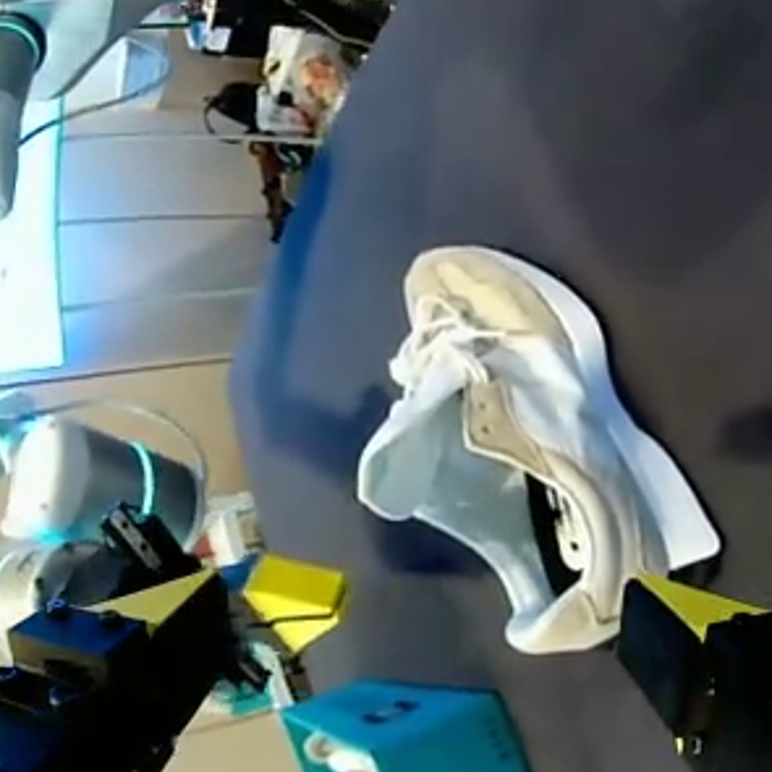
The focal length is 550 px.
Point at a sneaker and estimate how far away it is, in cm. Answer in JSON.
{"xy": [498, 440], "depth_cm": 26.5}
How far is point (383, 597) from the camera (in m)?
0.64
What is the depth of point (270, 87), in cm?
233.7
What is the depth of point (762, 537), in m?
0.25
